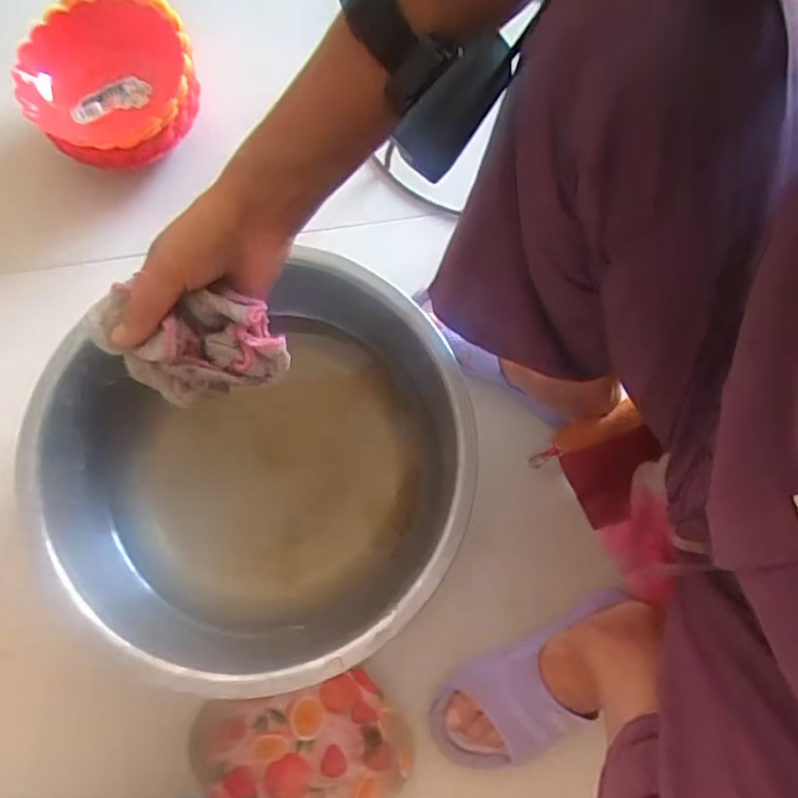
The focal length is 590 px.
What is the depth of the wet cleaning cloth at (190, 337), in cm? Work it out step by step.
Endpoints: (89, 337), (288, 350)
True span ~ 12.8 cm
Apparent span = sqrt((288 - 89)**2 + (350 - 337)**2) = 199 px
Depth = focal length * true span / apparent span = 590 * 12.8 / 199 = 37.9 cm
